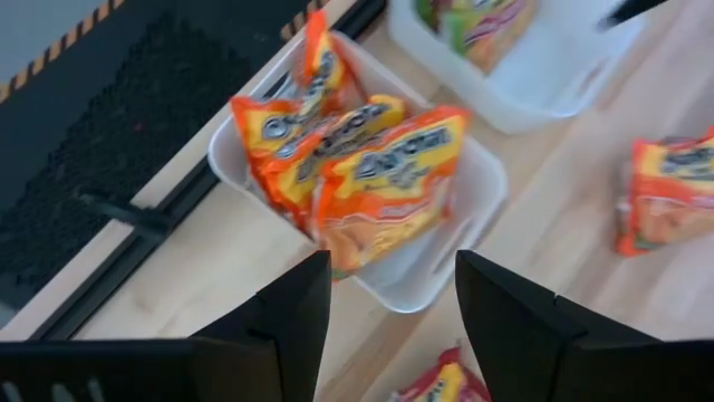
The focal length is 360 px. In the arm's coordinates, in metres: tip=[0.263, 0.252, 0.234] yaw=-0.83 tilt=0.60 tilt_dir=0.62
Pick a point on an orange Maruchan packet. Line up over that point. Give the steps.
Orange Maruchan packet: pixel (383, 191)
Spot straight below the gripper: (353, 287)
Gap right in the image ~ 0.016 m
Gap up in the image ~ 0.063 m
Image right, in the arm's axes = (cos(yaw), sin(yaw)) = (cos(-0.83), sin(-0.83)) = (0.675, -0.738)
Image up, in the arm's axes = (-sin(yaw), cos(yaw)) = (0.738, 0.675)
Move = gap right * image right + gap up * image up = 0.016 * (0.675, -0.738) + 0.063 * (0.738, 0.675) = (0.057, 0.031) m
New position = tip + move = (0.263, 0.252) + (0.057, 0.031) = (0.320, 0.283) m
Distance to move = sqrt(0.057**2 + 0.031**2) = 0.065 m
Lined up already (within 0.02 m)? 0.065 >= 0.02, so no
